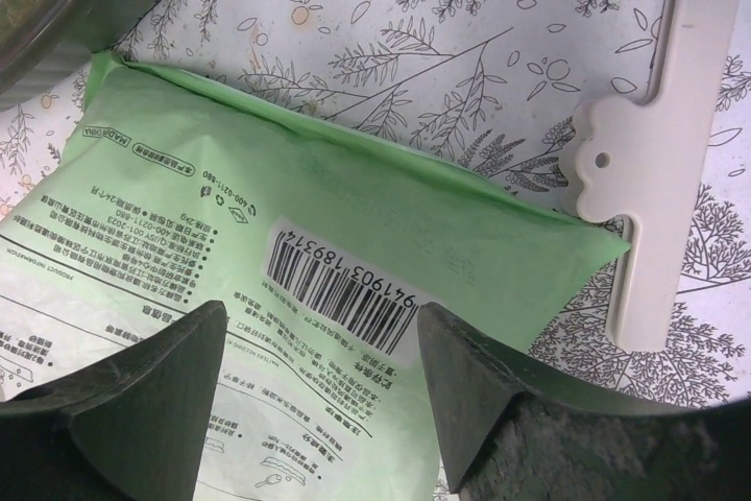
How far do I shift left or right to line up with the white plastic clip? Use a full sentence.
Measured left/right from the fingertips, the white plastic clip sits 11.2 centimeters right.

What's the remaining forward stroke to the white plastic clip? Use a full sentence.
The white plastic clip lies ahead of the gripper tips, along the gripper axis, by 4.9 centimeters.

